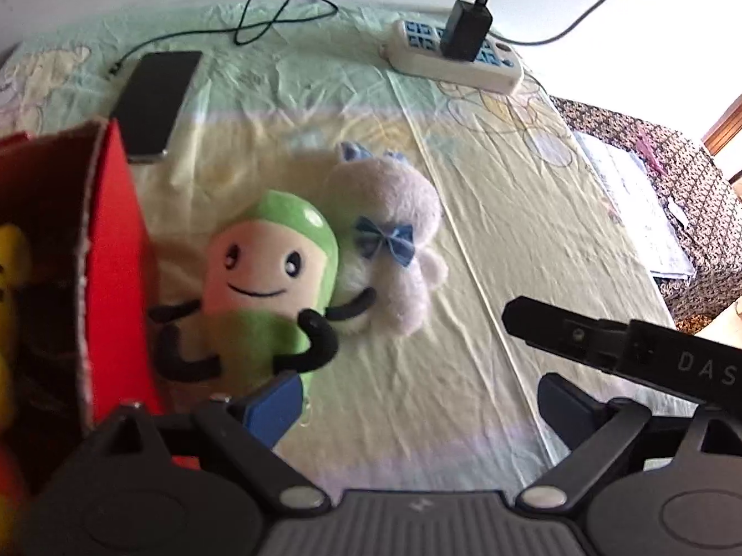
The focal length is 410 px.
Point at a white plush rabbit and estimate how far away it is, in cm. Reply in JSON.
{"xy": [382, 209], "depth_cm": 24.7}
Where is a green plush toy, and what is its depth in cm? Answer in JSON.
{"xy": [272, 264], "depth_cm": 19.3}
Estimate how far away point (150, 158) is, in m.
0.270
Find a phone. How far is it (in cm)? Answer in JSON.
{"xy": [151, 99], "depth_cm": 29.3}
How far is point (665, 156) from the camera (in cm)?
84.6
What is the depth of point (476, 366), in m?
0.281
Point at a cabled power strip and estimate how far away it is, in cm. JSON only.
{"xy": [413, 44], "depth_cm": 41.7}
